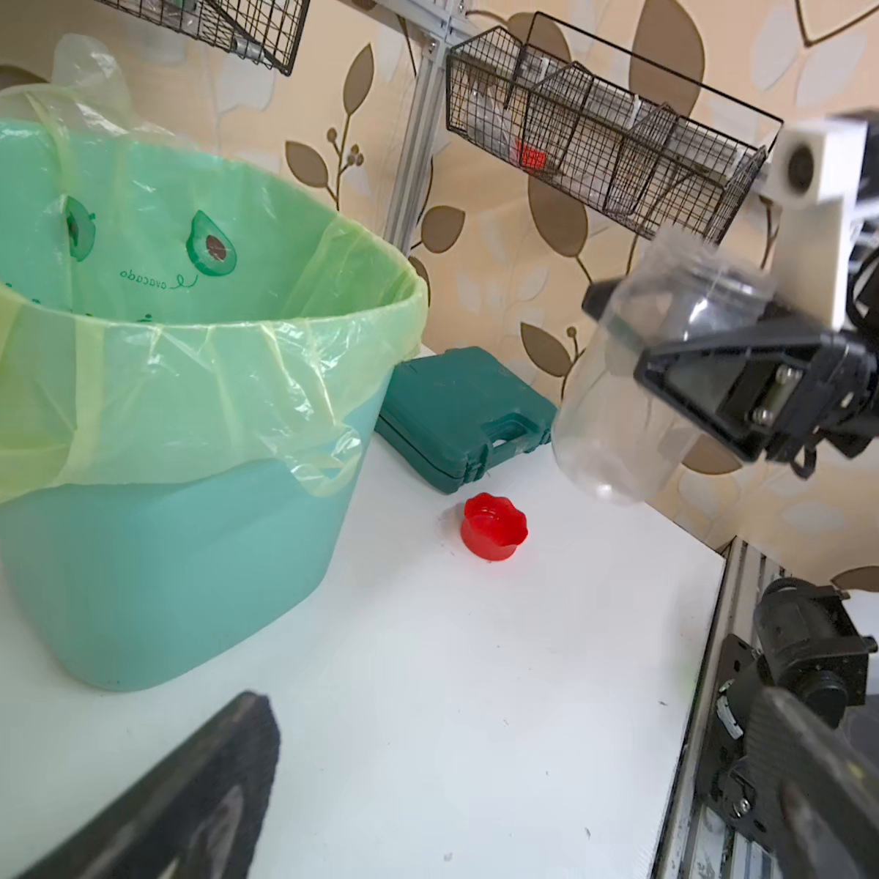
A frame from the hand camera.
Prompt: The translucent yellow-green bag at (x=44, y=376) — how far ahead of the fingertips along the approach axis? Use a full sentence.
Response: Along where the gripper points, the separation between its tips and the translucent yellow-green bag at (x=44, y=376) is 3.9 inches.

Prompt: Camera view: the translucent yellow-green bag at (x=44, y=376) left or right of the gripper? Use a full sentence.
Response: Relative to the gripper, the translucent yellow-green bag at (x=44, y=376) is on the left.

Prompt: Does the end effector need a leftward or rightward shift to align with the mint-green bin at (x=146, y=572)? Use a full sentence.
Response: Relative to the gripper, the mint-green bin at (x=146, y=572) is on the left.

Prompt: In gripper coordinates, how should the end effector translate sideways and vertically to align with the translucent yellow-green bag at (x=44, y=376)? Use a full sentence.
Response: In gripper coordinates, pointing the fingers straight at the translucent yellow-green bag at (x=44, y=376) calls for a shift of 6.5 inches left and 1.1 inches up.

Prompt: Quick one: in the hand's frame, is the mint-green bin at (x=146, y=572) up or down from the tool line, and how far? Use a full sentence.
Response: The TCP, moving up or down in the end effector's frame to center on the mint-green bin at (x=146, y=572), needs to go 3.2 inches down.

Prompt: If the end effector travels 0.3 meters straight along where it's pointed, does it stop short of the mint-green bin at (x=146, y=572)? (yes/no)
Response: No

